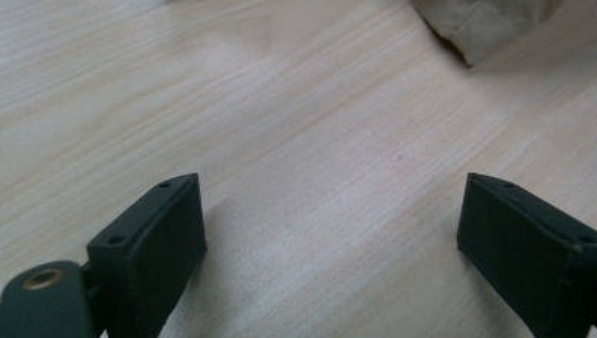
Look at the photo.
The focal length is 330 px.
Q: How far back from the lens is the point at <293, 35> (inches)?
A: Maybe 6.0 inches.
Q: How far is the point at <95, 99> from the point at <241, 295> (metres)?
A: Straight line: 0.100 metres.
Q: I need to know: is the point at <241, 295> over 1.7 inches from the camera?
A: Yes.
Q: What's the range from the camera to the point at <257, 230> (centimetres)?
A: Estimated at 10.8 centimetres.
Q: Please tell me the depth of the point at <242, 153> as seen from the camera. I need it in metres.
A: The point at <242, 153> sits about 0.122 metres away.
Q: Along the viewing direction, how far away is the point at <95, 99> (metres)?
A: About 0.133 metres.
